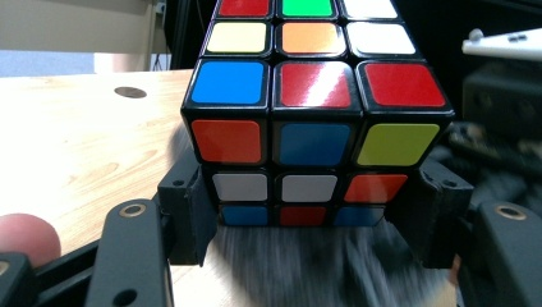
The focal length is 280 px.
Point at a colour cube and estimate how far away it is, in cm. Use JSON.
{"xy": [317, 110], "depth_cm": 6.3}
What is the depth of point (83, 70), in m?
1.564
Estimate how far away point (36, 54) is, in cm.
132.6
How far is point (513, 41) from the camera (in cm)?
14.7
